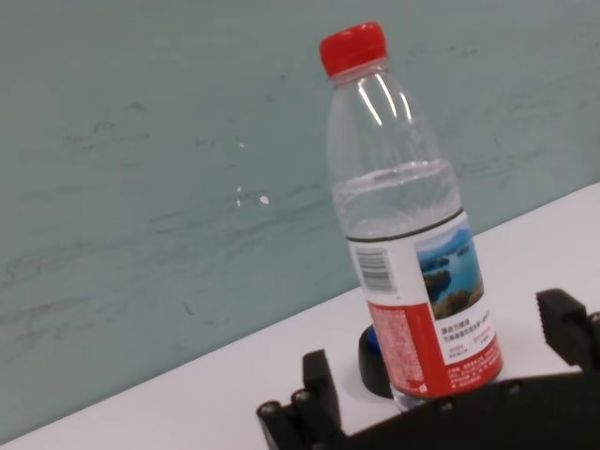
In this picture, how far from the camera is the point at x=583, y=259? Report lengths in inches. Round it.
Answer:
20 inches.
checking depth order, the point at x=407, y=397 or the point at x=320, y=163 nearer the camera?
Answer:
The point at x=407, y=397.
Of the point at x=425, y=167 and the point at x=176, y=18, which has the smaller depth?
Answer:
The point at x=425, y=167.
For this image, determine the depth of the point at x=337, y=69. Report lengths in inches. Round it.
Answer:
11 inches.
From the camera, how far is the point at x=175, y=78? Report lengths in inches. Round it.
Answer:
20 inches.
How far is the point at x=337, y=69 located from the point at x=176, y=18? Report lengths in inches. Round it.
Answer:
11 inches.
